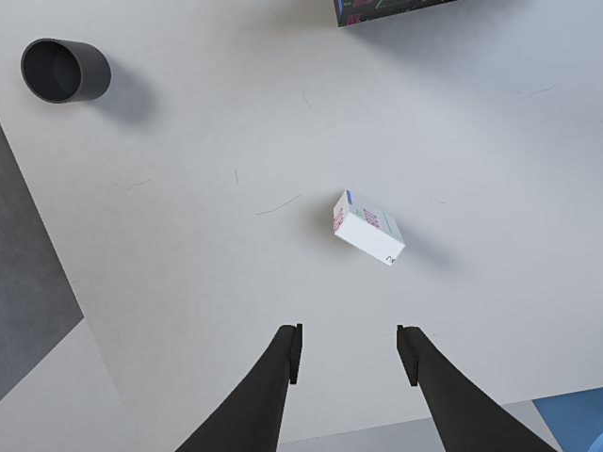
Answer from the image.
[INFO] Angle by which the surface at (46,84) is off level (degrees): 90
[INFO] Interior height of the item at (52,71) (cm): 2.7
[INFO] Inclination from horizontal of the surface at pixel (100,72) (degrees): 90
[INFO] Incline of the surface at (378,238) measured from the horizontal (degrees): 1
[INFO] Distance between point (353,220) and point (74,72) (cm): 17.8
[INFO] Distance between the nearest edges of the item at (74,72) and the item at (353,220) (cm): 14.9
